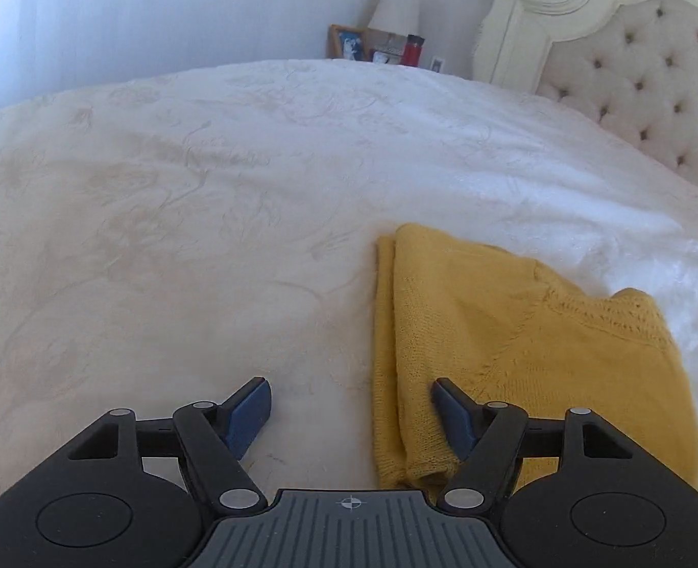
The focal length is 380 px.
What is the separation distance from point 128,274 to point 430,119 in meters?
0.419

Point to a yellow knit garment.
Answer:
(508,331)

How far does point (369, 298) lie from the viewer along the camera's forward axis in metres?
0.190

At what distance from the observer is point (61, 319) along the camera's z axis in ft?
0.453

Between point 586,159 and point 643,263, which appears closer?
point 643,263

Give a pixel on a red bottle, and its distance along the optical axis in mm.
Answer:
[412, 48], 1139 mm

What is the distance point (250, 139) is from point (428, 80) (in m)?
0.501

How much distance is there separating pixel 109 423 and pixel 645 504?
0.122 meters

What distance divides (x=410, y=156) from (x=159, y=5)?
1.055 meters

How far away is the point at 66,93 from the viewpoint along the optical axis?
0.944ft

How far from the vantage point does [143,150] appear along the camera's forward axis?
257 mm

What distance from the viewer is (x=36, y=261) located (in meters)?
0.157

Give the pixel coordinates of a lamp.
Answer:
(399,4)

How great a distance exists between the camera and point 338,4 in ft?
4.198

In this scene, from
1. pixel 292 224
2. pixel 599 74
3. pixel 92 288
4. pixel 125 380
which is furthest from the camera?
pixel 599 74

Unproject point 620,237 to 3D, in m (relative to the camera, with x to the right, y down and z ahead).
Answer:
(0.304, -0.055, 0.345)

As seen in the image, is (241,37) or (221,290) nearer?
(221,290)

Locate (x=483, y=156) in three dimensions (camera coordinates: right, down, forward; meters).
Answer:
(0.157, -0.150, 0.407)

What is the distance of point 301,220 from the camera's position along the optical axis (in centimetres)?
22.8

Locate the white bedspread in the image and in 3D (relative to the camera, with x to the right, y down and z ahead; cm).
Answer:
(176,213), at (-10.4, -4.3, 21.0)

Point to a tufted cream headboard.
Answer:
[662, 86]

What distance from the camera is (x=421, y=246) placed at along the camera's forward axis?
208 millimetres
